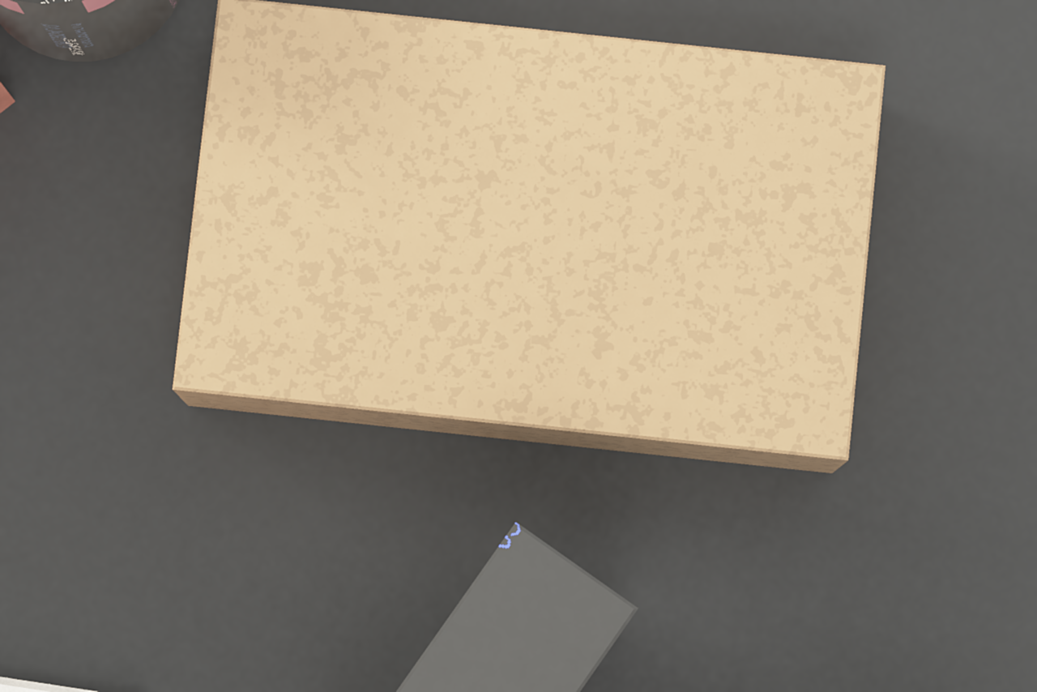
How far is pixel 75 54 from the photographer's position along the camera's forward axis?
3.245 ft

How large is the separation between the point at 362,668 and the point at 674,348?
134 mm

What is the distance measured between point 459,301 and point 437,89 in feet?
0.198

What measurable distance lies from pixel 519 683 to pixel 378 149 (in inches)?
7.73

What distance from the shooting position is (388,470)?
3.255 feet

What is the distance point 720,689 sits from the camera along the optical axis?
985 millimetres

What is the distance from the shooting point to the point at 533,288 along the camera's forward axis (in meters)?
0.949

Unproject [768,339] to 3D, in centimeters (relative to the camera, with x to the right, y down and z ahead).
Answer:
(7.0, -0.2, 94.8)

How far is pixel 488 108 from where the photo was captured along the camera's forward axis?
3.134 feet

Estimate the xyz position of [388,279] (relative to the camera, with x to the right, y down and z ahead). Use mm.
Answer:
(-36, -19, 950)

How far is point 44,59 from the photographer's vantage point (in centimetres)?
100.6

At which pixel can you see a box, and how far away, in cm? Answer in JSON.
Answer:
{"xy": [530, 235], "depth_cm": 95.1}

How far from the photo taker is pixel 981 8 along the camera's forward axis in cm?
100.8

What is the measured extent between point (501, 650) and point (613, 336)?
0.502ft

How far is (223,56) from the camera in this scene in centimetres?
95.7
